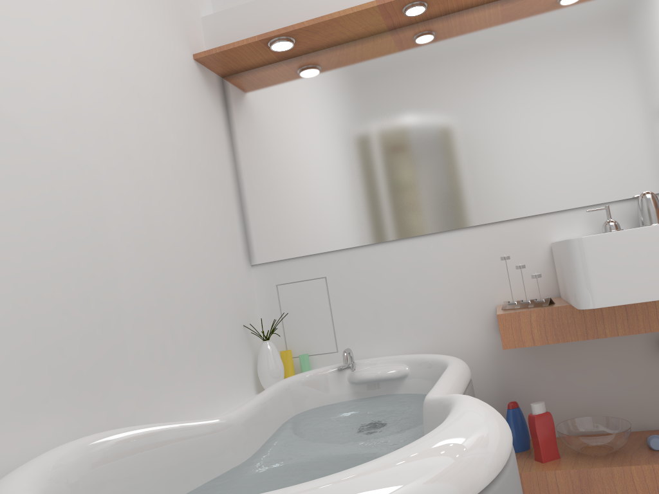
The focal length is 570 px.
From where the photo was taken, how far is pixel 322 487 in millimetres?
734

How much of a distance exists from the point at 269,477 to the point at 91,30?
4.67 ft

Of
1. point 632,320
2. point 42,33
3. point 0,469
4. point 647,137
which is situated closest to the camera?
point 0,469

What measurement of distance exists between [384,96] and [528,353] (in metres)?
1.22

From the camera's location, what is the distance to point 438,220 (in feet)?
7.78

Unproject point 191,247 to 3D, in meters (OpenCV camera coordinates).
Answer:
(-0.51, 0.00, 2.12)

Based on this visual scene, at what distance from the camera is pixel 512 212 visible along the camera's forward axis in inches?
90.0

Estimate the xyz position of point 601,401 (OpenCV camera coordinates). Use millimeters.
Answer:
(1046, 595, 2196)

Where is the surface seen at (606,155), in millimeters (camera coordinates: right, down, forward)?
(1065, -353, 2195)

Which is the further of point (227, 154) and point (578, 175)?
point (227, 154)

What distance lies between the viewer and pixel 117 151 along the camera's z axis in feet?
5.86

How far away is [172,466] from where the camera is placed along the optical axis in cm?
146

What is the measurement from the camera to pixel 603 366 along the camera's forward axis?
2.20 metres

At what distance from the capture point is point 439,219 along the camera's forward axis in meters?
2.37

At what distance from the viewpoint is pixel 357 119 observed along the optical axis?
2.47 metres

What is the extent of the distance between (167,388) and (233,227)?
0.87 m

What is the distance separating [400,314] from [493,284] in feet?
1.32

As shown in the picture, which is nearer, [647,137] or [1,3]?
[1,3]

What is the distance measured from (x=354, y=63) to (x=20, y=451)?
1.92 metres

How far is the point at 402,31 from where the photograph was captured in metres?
2.42

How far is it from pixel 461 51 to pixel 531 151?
51 centimetres

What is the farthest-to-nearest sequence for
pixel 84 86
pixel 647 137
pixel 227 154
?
1. pixel 227 154
2. pixel 647 137
3. pixel 84 86

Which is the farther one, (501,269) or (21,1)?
(501,269)
